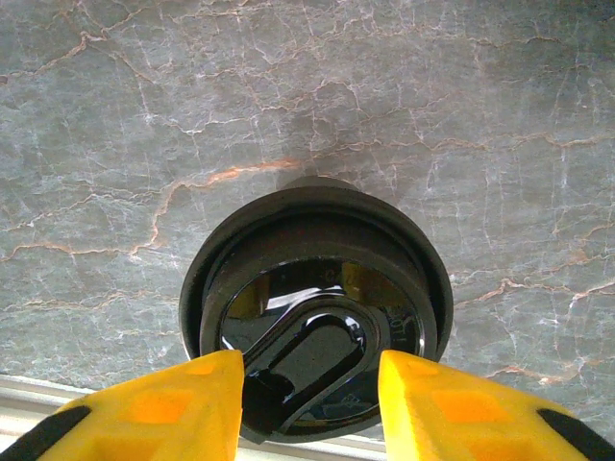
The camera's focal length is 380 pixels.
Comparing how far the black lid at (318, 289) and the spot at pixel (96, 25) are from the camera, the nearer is the black lid at (318, 289).
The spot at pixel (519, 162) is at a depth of 22 cm.
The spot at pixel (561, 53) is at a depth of 20 cm.
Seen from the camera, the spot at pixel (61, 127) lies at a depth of 22 cm.
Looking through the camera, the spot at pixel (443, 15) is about 20 cm away.
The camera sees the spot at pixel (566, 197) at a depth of 22 cm.
